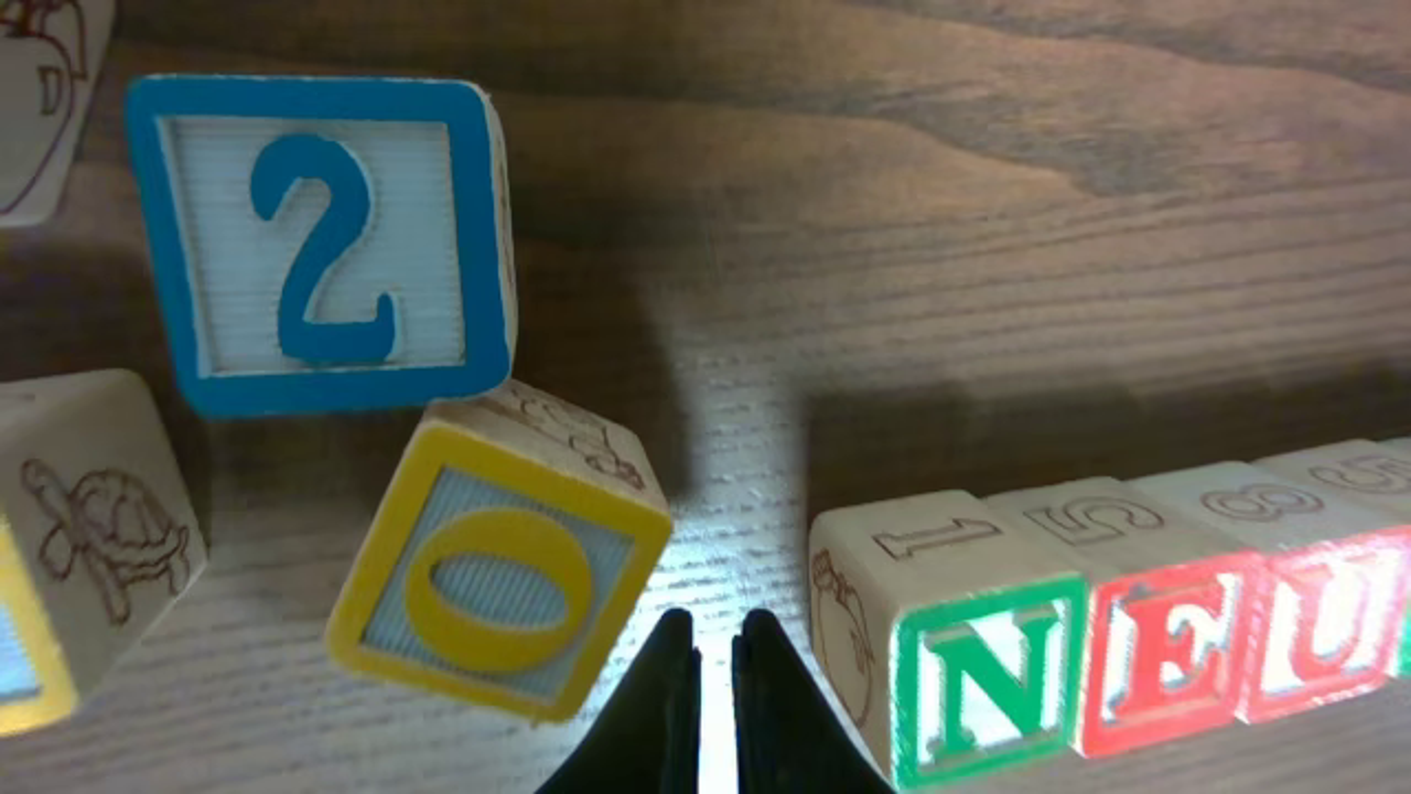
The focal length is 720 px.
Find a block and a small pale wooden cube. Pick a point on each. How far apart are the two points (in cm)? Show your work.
Block: at (521, 526), depth ≈ 7.7 cm
Small pale wooden cube: at (100, 537), depth ≈ 7.6 cm
Offset in the image plane ≈ 4.6 cm
Depth offset = 7.7 − 7.6 = 0.1 cm
Total distance = √(offset in the image plane² + depth offset²) = √(4.6² + 0.1²) = 4.6 cm
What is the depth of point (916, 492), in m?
0.123
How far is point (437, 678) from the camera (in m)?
0.079
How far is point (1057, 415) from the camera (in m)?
0.126
